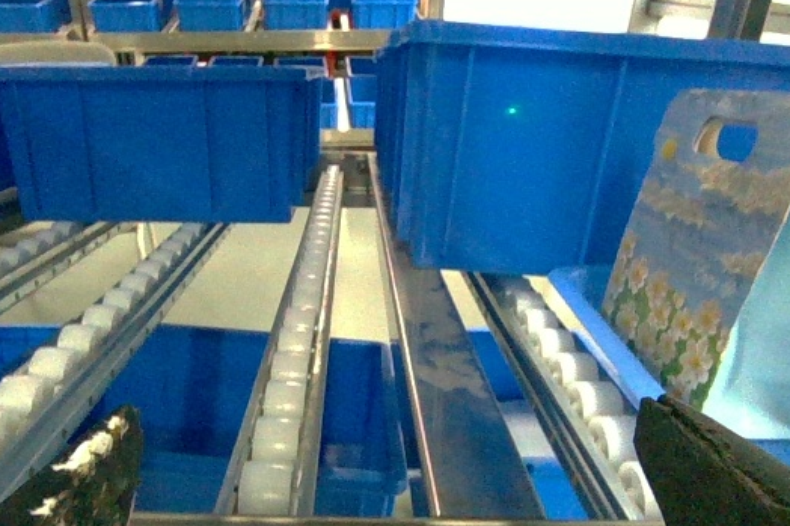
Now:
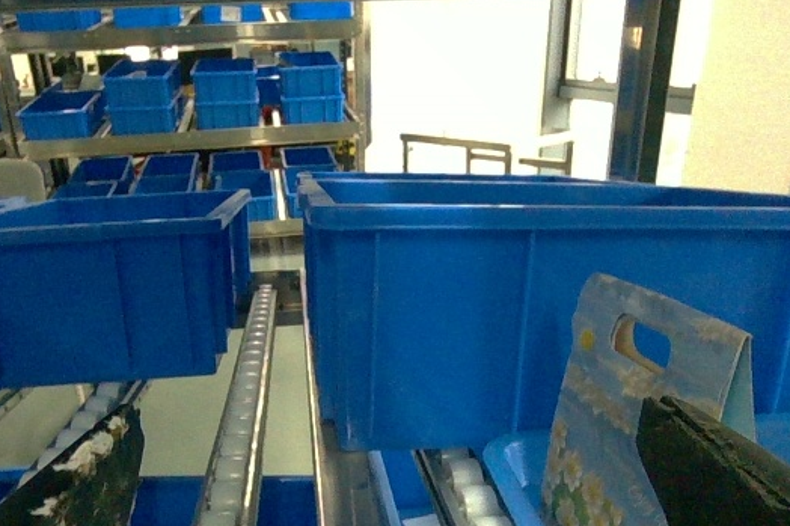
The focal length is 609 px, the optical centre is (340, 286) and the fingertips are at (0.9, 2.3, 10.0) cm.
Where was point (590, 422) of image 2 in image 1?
[662, 227]
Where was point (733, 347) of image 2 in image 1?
out of view
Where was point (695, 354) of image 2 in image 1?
[784, 131]
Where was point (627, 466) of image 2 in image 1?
[697, 255]
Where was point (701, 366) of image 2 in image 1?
out of view
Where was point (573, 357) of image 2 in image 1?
[652, 172]
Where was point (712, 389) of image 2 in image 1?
out of view
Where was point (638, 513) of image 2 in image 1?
[702, 290]
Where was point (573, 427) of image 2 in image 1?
[643, 236]
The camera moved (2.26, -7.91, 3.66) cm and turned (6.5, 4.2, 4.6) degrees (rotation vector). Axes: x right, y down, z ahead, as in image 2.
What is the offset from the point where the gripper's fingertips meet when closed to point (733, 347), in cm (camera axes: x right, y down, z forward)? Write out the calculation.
Same point in image 1: out of view, so can't triangulate
Depth by eye ~ 22.3 cm
Right of the camera ~ 14.6 cm
Down from the camera ~ 2.3 cm
Offset = (right, down, depth) - fingertips = (14.6, 2.3, 22.3) - (0.9, 2.3, 10.0) = (13.7, 0.0, 12.3) cm
Is that point where the fingertips would close? no
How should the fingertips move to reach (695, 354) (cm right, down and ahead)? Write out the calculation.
Same point in image 1: (784, 131)
Lens distortion: small
With the camera's turn undone = (784, 131) rotated by (-6.5, -4.2, -4.6) degrees = (700, 178)
Disparity in y = 178 - 354 = -176 px
Pixels from centre = 178 - 286 = -108 px
Depth = (focal length * move down - pixels from centre * move ahead) / disparity = (609 * (-7.91) - (-108) * 3.66) / (-176) = (-4817.19 - (-395.28)) / (-176) = -4421.91 / (-176) = 25.1 cm
Right of the camera ~ 14.8 cm
Down from the camera ~ 2.9 cm
Offset = (right, down, depth) - fingertips = (14.8, 2.9, 25.1) - (0.9, 2.3, 10.0) = (13.9, 0.6, 15.1) cm
Is that point where the fingertips would close? no
